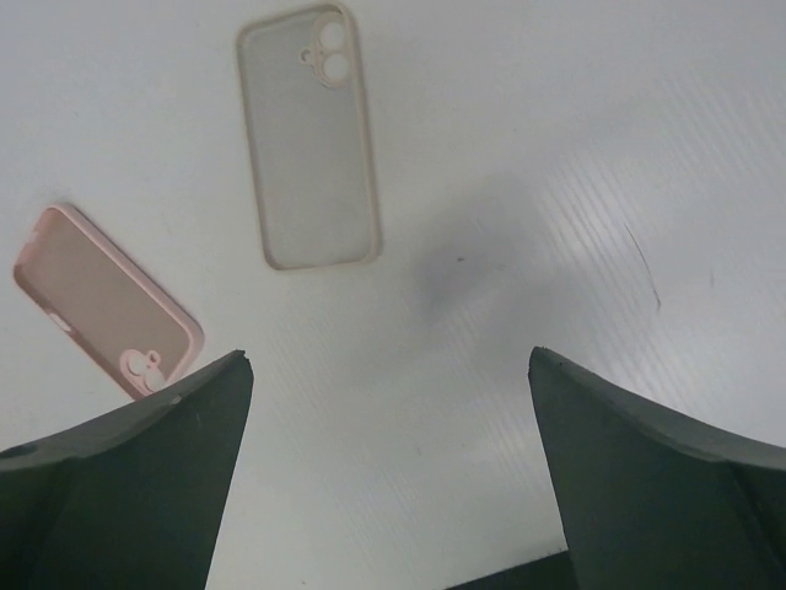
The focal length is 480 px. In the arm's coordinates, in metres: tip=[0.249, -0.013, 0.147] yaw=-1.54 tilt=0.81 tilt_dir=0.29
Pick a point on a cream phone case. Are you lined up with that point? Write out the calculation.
Cream phone case: at (299, 58)
Where the gripper would land if lowered straight down: (452, 308)
Offset right in the picture ≈ -0.091 m
Offset up in the picture ≈ 0.145 m
Picture right, in the arm's axes = (cos(yaw), sin(yaw)) = (cos(-1.54), sin(-1.54)) = (0.031, -1.000)
Picture up, in the arm's axes = (-sin(yaw), cos(yaw)) = (1.000, 0.031)
Move = offset right * picture right + offset up * picture up = -0.091 * (0.031, -1.000) + 0.145 * (1.000, 0.031) = (0.142, 0.095) m
Target = tip + move = (0.249, -0.013) + (0.142, 0.095) = (0.391, 0.082) m
Distance to move = sqrt(0.142^2 + 0.095^2) = 0.171 m
Lined up (within 0.02 m)? 0.171 >= 0.02, so no
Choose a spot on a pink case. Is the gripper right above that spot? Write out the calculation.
Pink case: at (71, 271)
Where the gripper would land if lowered straight down: (452, 308)
Offset right in the picture ≈ -0.273 m
Offset up in the picture ≈ 0.019 m
Picture right, in the arm's axes = (cos(yaw), sin(yaw)) = (cos(-1.54), sin(-1.54)) = (0.031, -1.000)
Picture up, in the arm's axes = (-sin(yaw), cos(yaw)) = (1.000, 0.031)
Move = offset right * picture right + offset up * picture up = -0.273 * (0.031, -1.000) + 0.019 * (1.000, 0.031) = (0.011, 0.274) m
Target = tip + move = (0.249, -0.013) + (0.011, 0.274) = (0.260, 0.261) m
Distance to move = sqrt(0.011^2 + 0.274^2) = 0.274 m
Lined up (within 0.02 m)? 0.274 >= 0.02, so no
